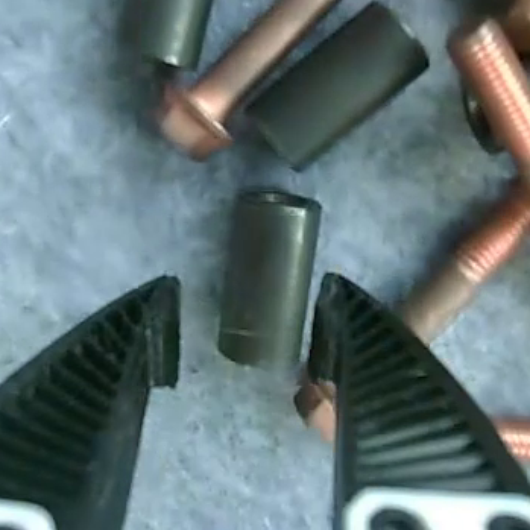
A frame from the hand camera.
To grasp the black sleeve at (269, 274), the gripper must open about 18 millimeters.
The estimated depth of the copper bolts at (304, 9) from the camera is 136 millimeters.
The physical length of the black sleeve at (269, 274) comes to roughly 36 millimeters.
